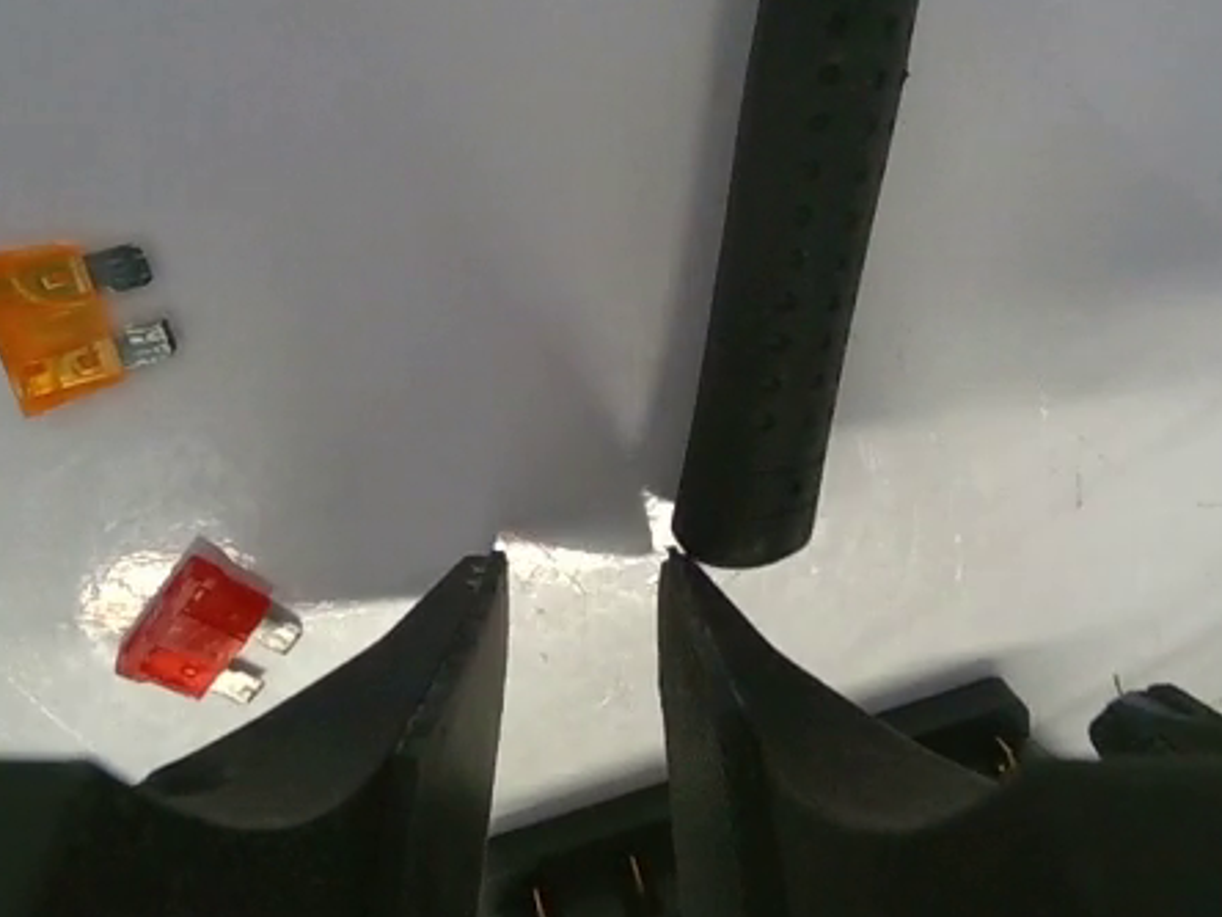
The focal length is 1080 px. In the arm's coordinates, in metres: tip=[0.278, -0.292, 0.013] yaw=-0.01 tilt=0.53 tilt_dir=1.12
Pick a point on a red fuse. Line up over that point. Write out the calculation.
Red fuse: pixel (216, 612)
Going straight down, the gripper lands at: (529, 552)
Error right in the picture ~ -0.043 m
Error up in the picture ~ -0.003 m
Picture right, in the arm's axes = (cos(yaw), sin(yaw)) = (cos(-0.01), sin(-0.01)) = (1.000, -0.010)
Picture up, in the arm's axes = (-sin(yaw), cos(yaw)) = (0.010, 1.000)
Move = error right * picture right + error up * picture up = -0.043 * (1.000, -0.010) + (-0.003) * (0.010, 1.000) = (-0.043, -0.003) m
Target = tip + move = (0.278, -0.292) + (-0.043, -0.003) = (0.235, -0.295) m
Length of the move = sqrt((-0.043)**2 + (-0.003)**2) = 0.043 m
Lined up to begin with (within 0.02 m)? 0.043 >= 0.02, so no
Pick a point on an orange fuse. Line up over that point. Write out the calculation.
Orange fuse: pixel (64, 351)
Going straight down, the gripper lands at: (529, 552)
Error right in the picture ~ -0.055 m
Error up in the picture ~ 0.035 m
Picture right, in the arm's axes = (cos(yaw), sin(yaw)) = (cos(-0.01), sin(-0.01)) = (1.000, -0.010)
Picture up, in the arm's axes = (-sin(yaw), cos(yaw)) = (0.010, 1.000)
Move = error right * picture right + error up * picture up = -0.055 * (1.000, -0.010) + 0.035 * (0.010, 1.000) = (-0.055, 0.036) m
Target = tip + move = (0.278, -0.292) + (-0.055, 0.036) = (0.223, -0.256) m
Length of the move = sqrt((-0.055)**2 + 0.036**2) = 0.066 m
Lined up to begin with (within 0.02 m)? 0.066 >= 0.02, so no
